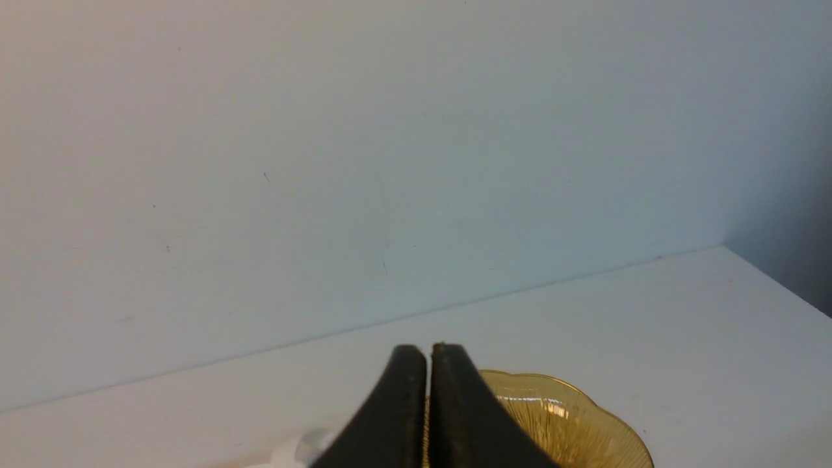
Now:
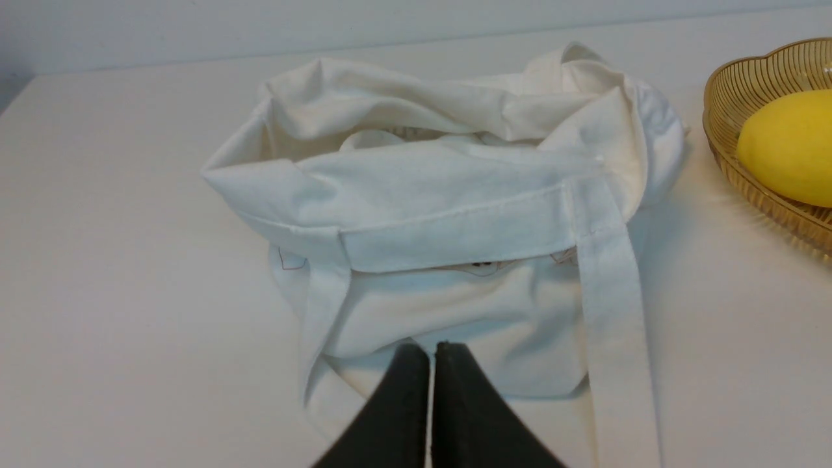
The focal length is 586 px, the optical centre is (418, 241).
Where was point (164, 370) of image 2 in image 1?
out of view
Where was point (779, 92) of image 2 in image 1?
hidden
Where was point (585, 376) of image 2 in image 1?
out of view
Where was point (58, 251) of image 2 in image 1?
out of view
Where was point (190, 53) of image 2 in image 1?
out of view
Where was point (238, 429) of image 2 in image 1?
out of view
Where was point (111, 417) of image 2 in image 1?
out of view
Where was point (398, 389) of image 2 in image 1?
on the gripper
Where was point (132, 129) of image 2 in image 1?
out of view
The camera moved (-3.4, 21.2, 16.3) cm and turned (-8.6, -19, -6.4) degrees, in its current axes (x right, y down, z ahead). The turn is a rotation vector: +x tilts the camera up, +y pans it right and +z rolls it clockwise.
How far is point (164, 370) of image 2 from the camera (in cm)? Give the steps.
Match in image 1: out of view, so can't triangulate
Depth by eye: about 29.1 cm
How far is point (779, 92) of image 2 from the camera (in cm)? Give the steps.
Match in image 1: hidden, so can't triangulate
Depth by eye: about 42.9 cm
